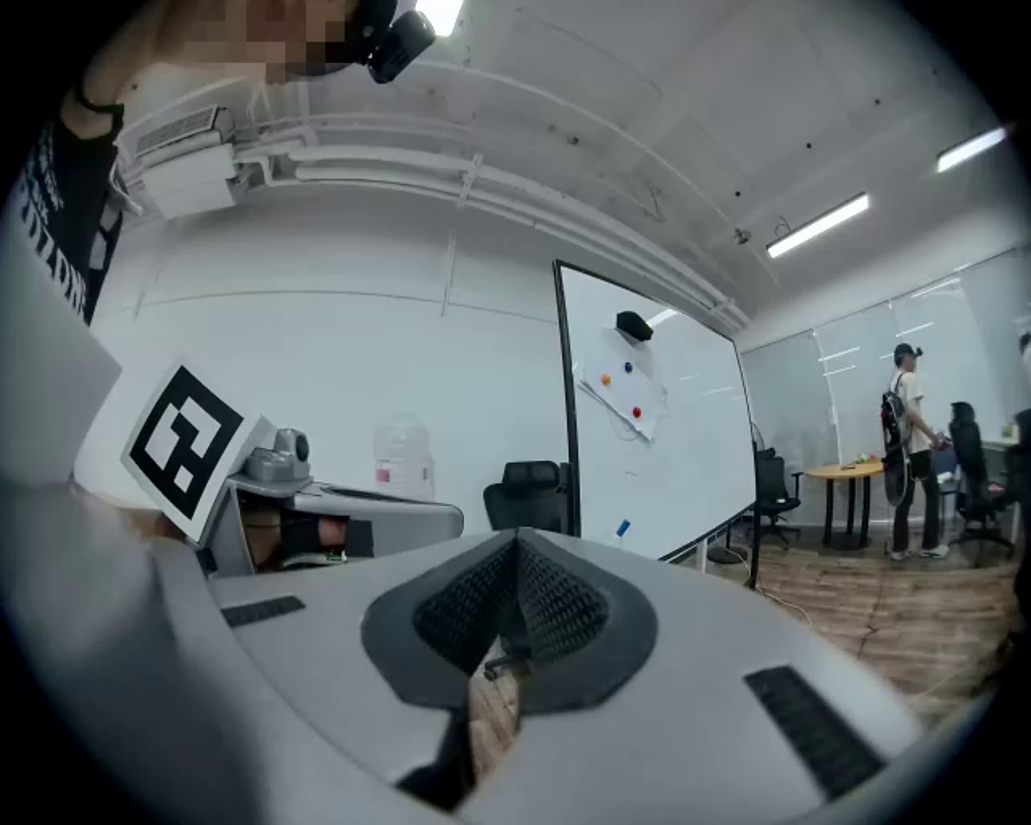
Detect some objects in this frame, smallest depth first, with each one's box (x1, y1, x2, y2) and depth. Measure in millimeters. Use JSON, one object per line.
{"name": "whiteboard", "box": [556, 263, 756, 559], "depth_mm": 627}
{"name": "white paper sheet", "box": [577, 329, 667, 442], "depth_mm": 652}
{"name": "black whiteboard eraser", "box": [617, 311, 652, 342], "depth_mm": 658}
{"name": "clear plastic jug", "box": [374, 414, 433, 501], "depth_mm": 1052}
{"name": "black office chair", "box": [483, 461, 570, 682], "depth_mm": 1356}

